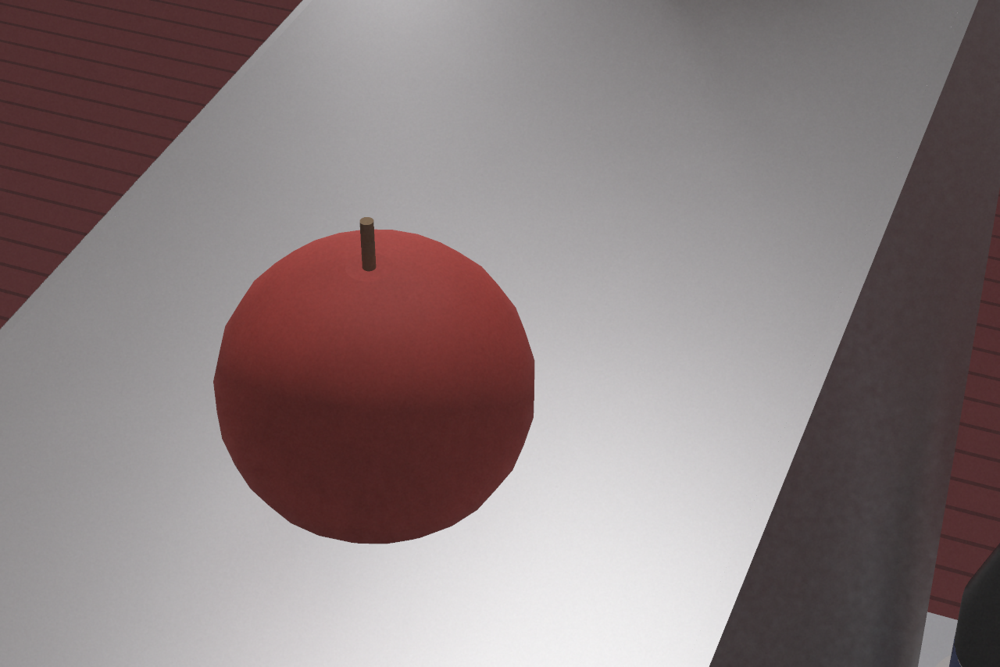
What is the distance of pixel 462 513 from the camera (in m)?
0.38

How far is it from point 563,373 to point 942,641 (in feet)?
2.03

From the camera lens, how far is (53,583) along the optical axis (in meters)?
0.39

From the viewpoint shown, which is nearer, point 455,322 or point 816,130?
point 455,322

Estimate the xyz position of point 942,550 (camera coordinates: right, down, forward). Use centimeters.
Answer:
(48.1, 23.6, 227.4)

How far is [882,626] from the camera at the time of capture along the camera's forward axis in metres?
0.71

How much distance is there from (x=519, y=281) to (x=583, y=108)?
74 millimetres

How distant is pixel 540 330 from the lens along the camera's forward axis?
0.45m

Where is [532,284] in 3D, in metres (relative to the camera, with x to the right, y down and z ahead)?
(0.007, -0.011, 0.465)

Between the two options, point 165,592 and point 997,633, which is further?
point 997,633

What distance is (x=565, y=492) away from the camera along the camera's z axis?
41.1cm

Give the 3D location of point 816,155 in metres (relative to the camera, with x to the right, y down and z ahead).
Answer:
(0.076, -0.043, 0.505)

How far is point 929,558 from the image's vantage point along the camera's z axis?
86.2 centimetres

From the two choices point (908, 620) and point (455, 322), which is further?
point (908, 620)

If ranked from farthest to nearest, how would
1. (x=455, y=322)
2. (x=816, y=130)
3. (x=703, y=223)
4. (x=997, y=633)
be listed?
(x=997, y=633) → (x=816, y=130) → (x=703, y=223) → (x=455, y=322)

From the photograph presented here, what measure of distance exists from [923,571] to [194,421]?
1.581ft

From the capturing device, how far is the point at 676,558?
0.40 m

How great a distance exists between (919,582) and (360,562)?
48.8 cm

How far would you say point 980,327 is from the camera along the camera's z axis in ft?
8.47

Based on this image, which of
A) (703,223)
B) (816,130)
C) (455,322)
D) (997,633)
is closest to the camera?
(455,322)

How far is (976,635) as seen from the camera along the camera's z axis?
82.3 cm

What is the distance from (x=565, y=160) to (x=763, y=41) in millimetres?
77

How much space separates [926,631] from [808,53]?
1.751 feet
